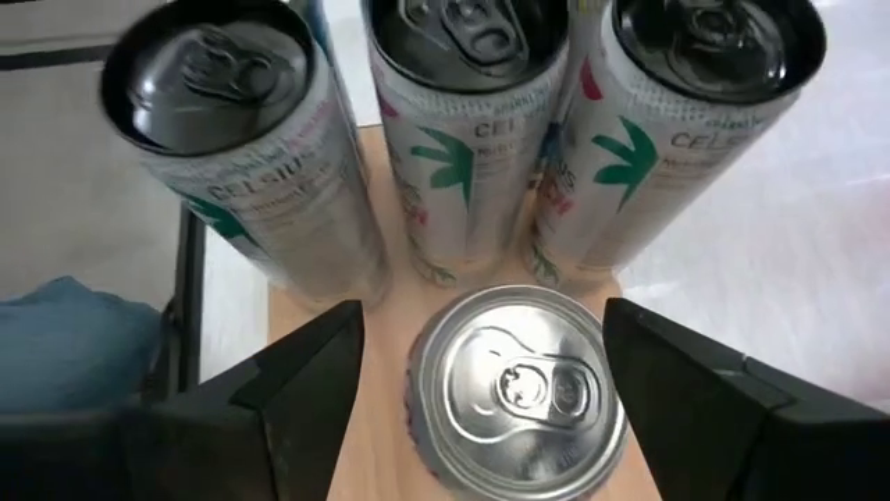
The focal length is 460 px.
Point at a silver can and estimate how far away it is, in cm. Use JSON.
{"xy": [220, 103], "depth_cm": 11.2}
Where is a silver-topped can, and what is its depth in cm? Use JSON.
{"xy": [700, 67], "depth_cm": 11.5}
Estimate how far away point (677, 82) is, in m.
0.115
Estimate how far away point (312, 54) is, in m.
0.117
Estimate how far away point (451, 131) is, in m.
0.122
